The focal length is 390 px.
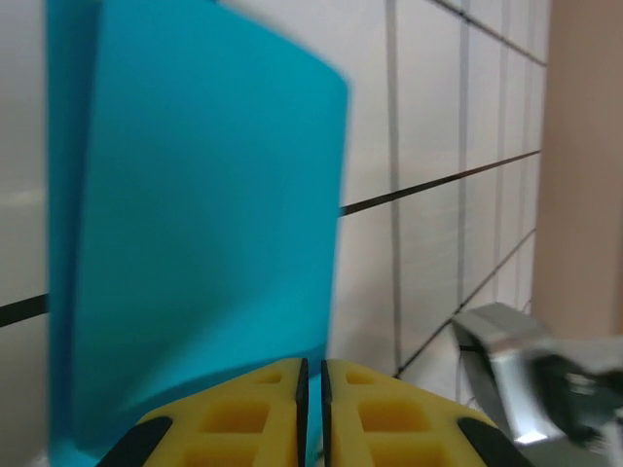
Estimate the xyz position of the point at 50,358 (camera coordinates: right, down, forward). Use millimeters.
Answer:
(-55, 26, 81)

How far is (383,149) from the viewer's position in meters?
0.179

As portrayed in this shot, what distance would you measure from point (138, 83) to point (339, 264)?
101 millimetres

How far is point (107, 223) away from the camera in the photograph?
85 mm

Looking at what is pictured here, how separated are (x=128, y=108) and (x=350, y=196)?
0.319ft

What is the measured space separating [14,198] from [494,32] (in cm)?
33.1

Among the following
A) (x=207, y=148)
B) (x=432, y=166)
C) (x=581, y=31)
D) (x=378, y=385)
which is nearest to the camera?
(x=378, y=385)

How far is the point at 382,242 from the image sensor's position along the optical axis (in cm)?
18.7

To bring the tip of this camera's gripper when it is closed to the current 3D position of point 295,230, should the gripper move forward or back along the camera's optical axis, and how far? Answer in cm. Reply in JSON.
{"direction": "forward", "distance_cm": 3.7}

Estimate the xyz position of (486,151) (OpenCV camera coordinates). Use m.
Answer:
(0.141, -0.067, 0.306)

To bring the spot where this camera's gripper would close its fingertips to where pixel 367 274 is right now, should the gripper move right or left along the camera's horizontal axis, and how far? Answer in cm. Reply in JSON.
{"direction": "right", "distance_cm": 2.5}

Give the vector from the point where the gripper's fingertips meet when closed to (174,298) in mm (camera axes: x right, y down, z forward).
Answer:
(-36, -18, 5)

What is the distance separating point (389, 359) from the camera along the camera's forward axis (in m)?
0.206

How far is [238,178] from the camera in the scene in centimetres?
11.0

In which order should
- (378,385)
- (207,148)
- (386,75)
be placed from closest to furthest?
(378,385) → (207,148) → (386,75)

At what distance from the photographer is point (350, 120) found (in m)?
0.157

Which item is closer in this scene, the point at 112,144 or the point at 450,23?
the point at 112,144

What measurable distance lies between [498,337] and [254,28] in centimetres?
12.7

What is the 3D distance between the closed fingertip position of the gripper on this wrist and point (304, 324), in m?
0.045

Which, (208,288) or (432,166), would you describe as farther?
(432,166)

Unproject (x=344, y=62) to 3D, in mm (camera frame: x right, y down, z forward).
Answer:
(13, -68, 150)

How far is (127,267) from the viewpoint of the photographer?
0.089m

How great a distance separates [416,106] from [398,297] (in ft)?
0.332

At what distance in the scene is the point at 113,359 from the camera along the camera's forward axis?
0.289 ft

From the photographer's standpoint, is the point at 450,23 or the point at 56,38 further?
the point at 450,23

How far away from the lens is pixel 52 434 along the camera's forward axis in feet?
0.270

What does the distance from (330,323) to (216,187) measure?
3.20 inches
